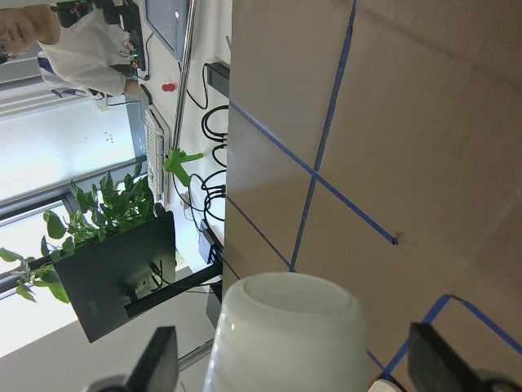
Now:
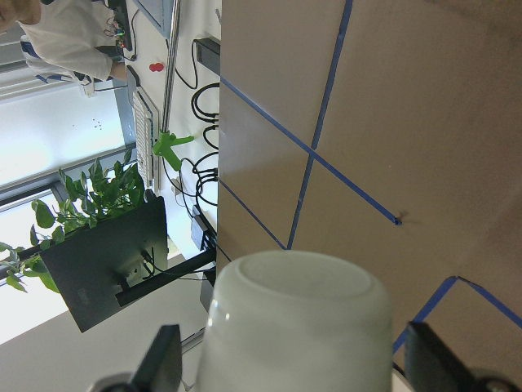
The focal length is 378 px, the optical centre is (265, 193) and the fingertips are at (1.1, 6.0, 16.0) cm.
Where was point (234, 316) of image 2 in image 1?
[238, 326]
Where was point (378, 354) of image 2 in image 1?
[355, 358]
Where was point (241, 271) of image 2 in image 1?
[244, 290]
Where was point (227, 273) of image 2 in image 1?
[233, 291]
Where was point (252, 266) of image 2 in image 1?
[254, 286]
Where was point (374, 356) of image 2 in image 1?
[352, 360]
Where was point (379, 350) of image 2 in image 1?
[356, 356]
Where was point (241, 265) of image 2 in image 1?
[245, 285]
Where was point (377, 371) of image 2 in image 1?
[353, 374]
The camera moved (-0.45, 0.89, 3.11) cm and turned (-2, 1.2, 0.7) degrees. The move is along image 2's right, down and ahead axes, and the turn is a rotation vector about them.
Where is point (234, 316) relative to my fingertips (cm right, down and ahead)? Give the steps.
Match in image 1: (238, 326)
Lens distortion: small
With the camera's turn undone = (238, 326) rotated by (2, -1.2, -0.7) degrees = (232, 312)
Disparity in y = 312 - 316 = -4 px, too small to triangulate
Depth by eye ≈ 13.2 cm
Right of the camera = (x - centre x) × depth / focal length = (234 - 265) × 13.2 / 378 = -1.1 cm
Down from the camera = (y - centre y) × depth / focal length = (316 - 193) × 13.2 / 378 = 4.3 cm
Offset = (right, down, depth) - fingertips = (-1.1, 4.3, 13.2) - (1.1, 6.0, 16.0) = (-2.2, -1.7, -2.8) cm
Between the fingers? no
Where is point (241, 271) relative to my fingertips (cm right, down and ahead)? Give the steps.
Match in image 1: (244, 290)
Lens distortion: small
With the camera's turn undone = (244, 290) rotated by (2, -1.2, -0.7) degrees = (237, 276)
Disparity in y = 276 - 271 = 5 px, too small to triangulate
Depth by eye ≈ 14.0 cm
Right of the camera = (x - centre x) × depth / focal length = (241 - 265) × 14.0 / 378 = -0.9 cm
Down from the camera = (y - centre y) × depth / focal length = (271 - 193) × 14.0 / 378 = 2.9 cm
Offset = (right, down, depth) - fingertips = (-0.9, 2.9, 14.0) - (1.1, 6.0, 16.0) = (-2.0, -3.1, -2.0) cm
Between the fingers? no
